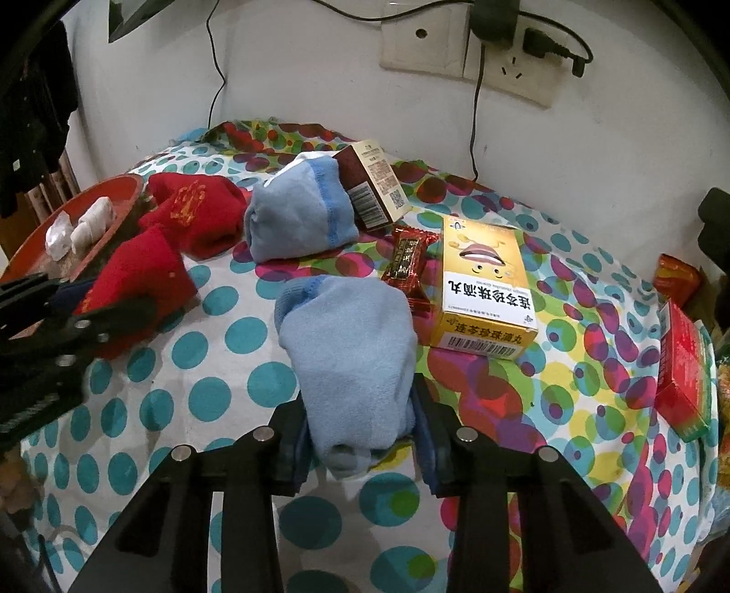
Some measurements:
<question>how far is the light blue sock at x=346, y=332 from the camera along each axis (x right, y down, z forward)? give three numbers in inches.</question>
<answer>-0.3, 0.3, 4.1</answer>
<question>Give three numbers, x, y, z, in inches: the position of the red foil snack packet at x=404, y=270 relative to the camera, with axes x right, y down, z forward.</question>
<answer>0.9, -0.8, 6.0</answer>
